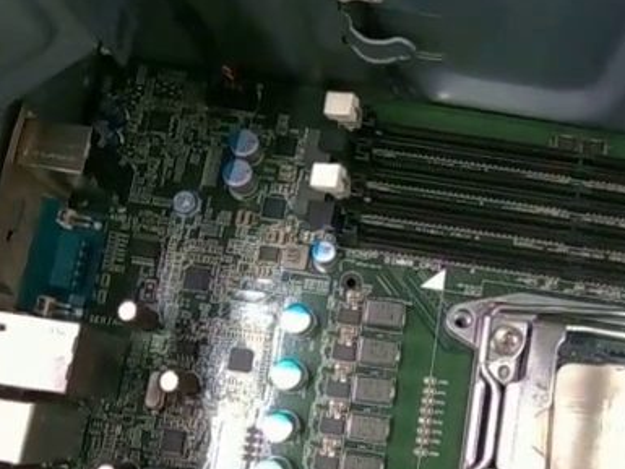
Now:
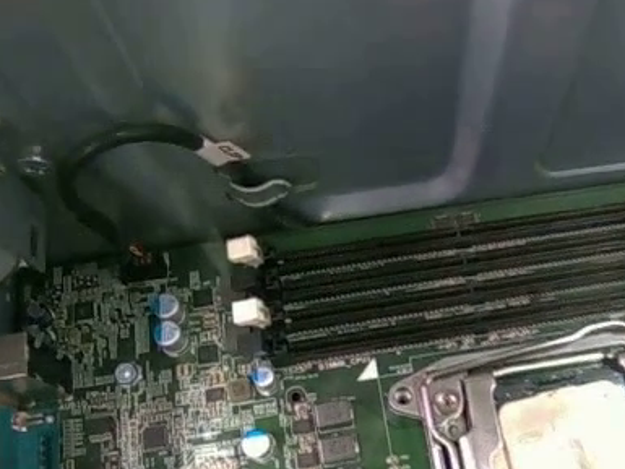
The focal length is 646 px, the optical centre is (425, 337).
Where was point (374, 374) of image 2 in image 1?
[439, 285]
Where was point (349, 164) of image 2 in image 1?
[488, 45]
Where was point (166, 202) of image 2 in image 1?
[275, 26]
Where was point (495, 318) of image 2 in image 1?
[588, 268]
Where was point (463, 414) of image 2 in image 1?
[519, 359]
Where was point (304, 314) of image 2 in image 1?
[386, 197]
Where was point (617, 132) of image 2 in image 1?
out of view
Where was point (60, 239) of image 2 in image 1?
[151, 34]
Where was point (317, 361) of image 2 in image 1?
[385, 252]
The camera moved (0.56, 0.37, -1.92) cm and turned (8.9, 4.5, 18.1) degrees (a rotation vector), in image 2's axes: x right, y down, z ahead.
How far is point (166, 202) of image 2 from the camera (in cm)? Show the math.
In image 1: (275, 26)
Lens distortion: small
With the camera's turn undone = (275, 26) rotated by (-8.9, -4.5, -18.1) degrees = (159, 201)
Disparity in x = 159 - 166 = -7 px, too small to triangulate
Estimated depth ≈ 18.9 cm
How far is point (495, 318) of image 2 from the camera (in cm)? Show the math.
In image 1: (588, 268)
Lens distortion: small
With the camera's turn undone = (588, 268) rotated by (-8.9, -4.5, -18.1) degrees = (521, 329)
Disparity in x = 521 - 495 = 26 px
Pixels from centre = 521 - 425 = 96 px
Depth = (focal length * move right - pixels from centre * move ahead) / disparity = (646 * 0.56 - 96 * (-1.92)) / 26 = (361.76 - (-184.32)) / 26 = 546.08 / 26 = 21.0 cm
